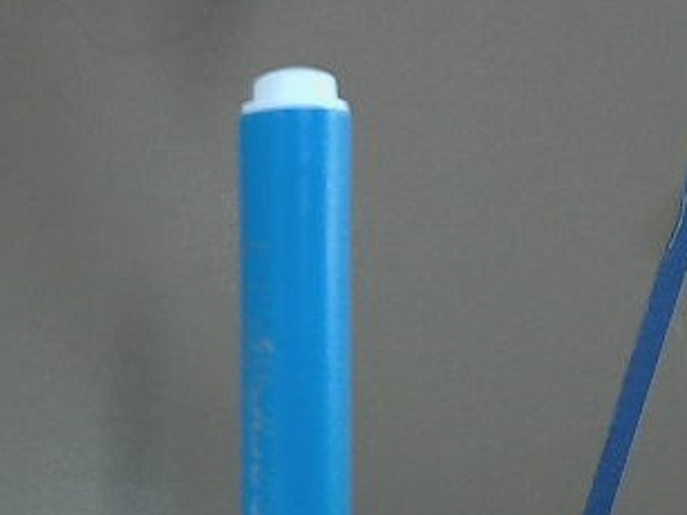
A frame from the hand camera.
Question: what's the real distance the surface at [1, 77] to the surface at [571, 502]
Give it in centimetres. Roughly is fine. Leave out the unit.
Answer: 26

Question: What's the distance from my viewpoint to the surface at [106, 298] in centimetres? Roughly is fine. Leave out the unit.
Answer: 35

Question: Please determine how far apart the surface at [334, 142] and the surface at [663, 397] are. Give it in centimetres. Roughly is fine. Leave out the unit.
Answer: 29

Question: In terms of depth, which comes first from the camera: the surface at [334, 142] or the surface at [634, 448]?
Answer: surface at [334, 142]

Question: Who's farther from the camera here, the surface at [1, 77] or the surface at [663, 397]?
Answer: surface at [663, 397]

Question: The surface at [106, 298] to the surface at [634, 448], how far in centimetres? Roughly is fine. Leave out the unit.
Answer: 20

